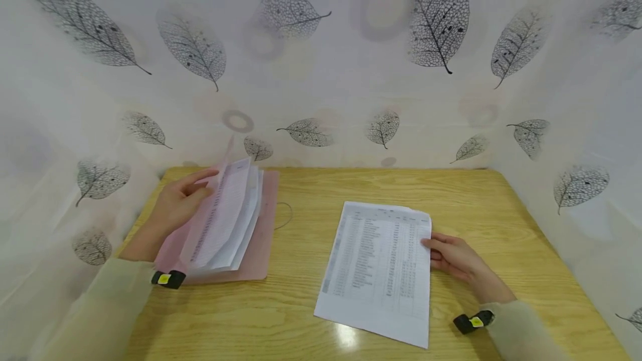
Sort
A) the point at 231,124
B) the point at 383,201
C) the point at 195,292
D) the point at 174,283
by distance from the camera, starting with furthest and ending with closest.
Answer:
the point at 383,201, the point at 231,124, the point at 195,292, the point at 174,283

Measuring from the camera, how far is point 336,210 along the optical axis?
60.9 cm

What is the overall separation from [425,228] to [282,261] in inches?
12.99

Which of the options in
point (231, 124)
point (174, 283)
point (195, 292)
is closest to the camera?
point (174, 283)

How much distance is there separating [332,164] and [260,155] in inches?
8.19

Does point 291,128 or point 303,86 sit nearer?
point 303,86

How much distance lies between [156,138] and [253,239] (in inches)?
15.17

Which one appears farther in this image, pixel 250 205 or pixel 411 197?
pixel 411 197

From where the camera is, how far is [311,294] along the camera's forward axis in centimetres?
47.5

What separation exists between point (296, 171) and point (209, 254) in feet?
1.134

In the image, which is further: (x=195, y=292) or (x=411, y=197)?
(x=411, y=197)

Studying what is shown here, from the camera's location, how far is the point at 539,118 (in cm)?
56.9

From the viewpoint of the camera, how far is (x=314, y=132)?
1.940 feet

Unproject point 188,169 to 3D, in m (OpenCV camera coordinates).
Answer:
(-0.399, -0.036, 0.710)

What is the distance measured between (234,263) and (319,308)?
0.622 ft

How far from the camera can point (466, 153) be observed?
66.2 centimetres

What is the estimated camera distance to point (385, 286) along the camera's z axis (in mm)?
482

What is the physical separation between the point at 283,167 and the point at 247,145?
126 millimetres

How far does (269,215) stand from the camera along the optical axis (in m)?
0.560

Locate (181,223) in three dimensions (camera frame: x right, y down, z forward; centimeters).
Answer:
(-22.5, 7.8, 38.2)

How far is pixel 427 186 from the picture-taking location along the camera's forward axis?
659 millimetres

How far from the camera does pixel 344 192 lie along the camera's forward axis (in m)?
0.649

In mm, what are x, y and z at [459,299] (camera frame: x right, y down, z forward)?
(269, 259, 462)
